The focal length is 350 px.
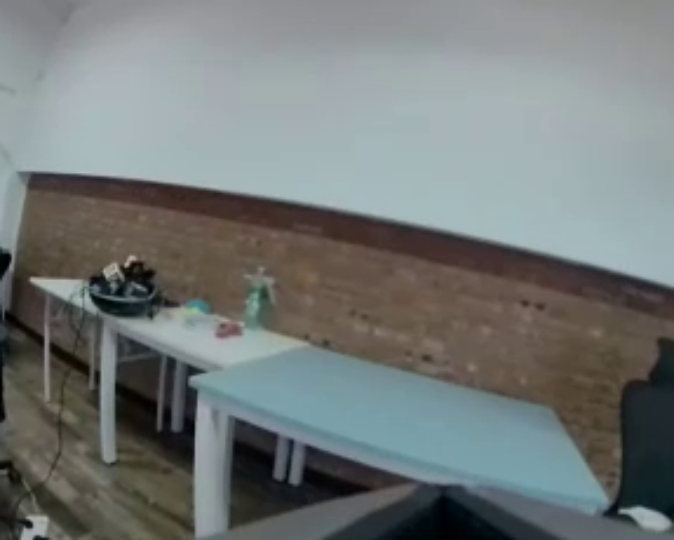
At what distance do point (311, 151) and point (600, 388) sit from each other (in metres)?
1.732

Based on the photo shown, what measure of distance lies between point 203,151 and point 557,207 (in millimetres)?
1798

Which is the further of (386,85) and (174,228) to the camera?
(174,228)

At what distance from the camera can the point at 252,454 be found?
1898 millimetres

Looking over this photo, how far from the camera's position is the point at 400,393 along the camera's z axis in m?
1.238

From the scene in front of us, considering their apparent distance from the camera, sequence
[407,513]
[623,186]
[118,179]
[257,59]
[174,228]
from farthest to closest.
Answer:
[118,179]
[174,228]
[257,59]
[623,186]
[407,513]

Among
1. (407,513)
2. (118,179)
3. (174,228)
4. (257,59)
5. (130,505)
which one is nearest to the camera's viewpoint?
(407,513)

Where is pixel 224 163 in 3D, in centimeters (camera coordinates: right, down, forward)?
(-59.5, -55.8, 189.8)

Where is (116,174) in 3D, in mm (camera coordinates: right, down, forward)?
(-1441, -631, 2261)

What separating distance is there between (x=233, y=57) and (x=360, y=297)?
1543 millimetres

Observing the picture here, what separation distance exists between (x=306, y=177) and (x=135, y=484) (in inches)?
65.55

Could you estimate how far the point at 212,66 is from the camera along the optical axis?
2021 mm

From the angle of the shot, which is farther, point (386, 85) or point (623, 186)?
point (386, 85)

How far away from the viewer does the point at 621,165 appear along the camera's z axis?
45.80 inches

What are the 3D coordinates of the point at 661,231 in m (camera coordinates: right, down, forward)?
(1.293, -0.212, 1.075)

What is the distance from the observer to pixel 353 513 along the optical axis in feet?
0.270

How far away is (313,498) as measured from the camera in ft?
5.218

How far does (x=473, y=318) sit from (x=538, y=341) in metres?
0.317

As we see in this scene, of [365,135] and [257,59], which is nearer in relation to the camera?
[365,135]

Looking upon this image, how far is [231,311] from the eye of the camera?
1965mm

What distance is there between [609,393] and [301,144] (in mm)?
1851

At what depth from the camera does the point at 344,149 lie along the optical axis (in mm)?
1637

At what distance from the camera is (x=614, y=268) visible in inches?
45.07
